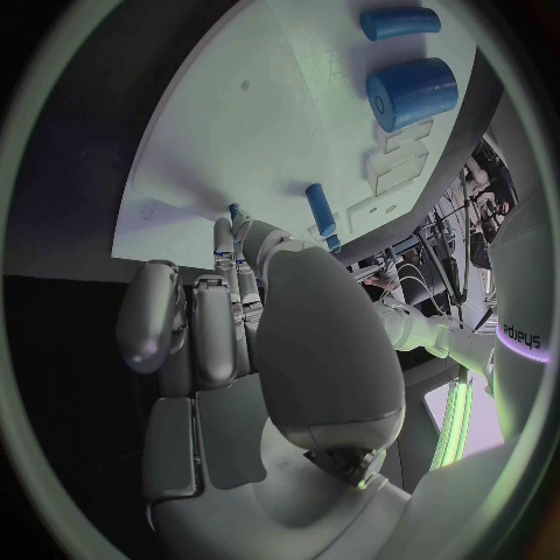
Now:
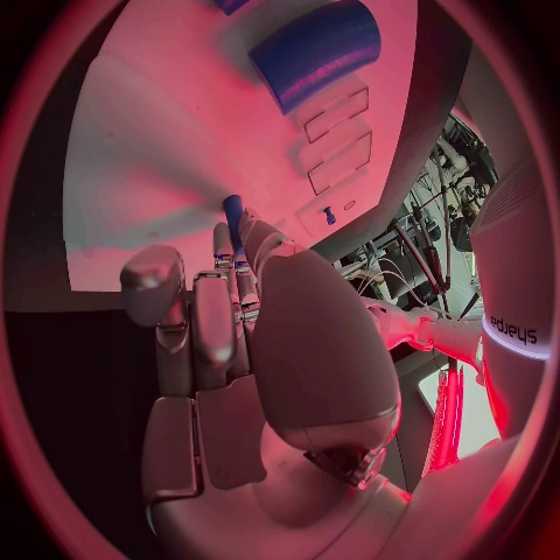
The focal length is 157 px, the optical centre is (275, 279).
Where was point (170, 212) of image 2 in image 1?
[255, 187]
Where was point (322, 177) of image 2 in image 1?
[384, 183]
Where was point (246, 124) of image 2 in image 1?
[344, 125]
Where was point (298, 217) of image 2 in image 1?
[348, 213]
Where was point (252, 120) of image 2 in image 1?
[349, 124]
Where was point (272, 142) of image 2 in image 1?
[355, 145]
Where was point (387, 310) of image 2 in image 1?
[410, 313]
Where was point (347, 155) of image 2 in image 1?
[405, 168]
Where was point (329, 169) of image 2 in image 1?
[391, 177]
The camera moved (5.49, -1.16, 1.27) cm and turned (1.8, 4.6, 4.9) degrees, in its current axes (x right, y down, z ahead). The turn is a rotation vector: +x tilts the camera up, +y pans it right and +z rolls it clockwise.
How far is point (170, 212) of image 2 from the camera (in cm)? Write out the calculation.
Same point in image 1: (255, 187)
Lens distortion: too large to triangulate
Estimated depth ≈ 10.8 cm
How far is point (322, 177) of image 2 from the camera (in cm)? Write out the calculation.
Same point in image 1: (384, 183)
Lens distortion: too large to triangulate
Estimated depth ≈ 13.2 cm
